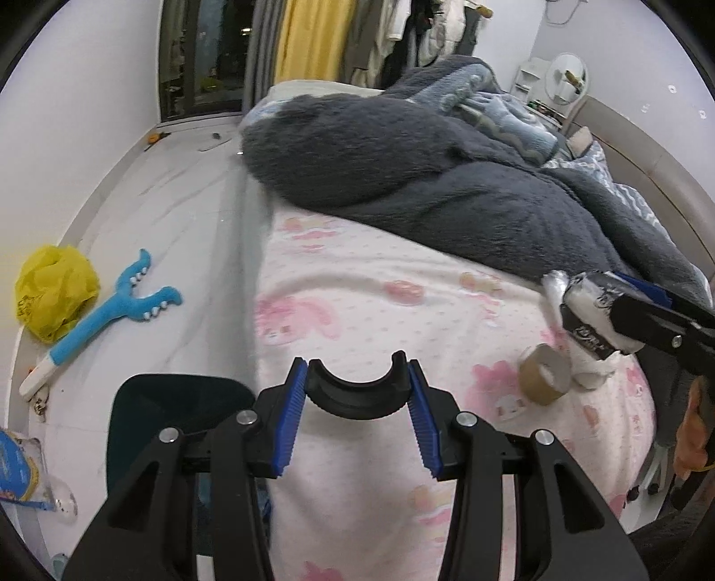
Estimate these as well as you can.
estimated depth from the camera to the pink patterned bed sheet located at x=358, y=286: 20.1 centimeters
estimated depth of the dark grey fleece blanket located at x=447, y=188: 22.9 centimeters
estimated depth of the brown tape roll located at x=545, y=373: 15.6 centimeters
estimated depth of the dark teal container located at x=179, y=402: 26.2 centimeters
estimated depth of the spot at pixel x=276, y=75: 125.2 centimeters
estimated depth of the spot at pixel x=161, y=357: 54.5 centimeters
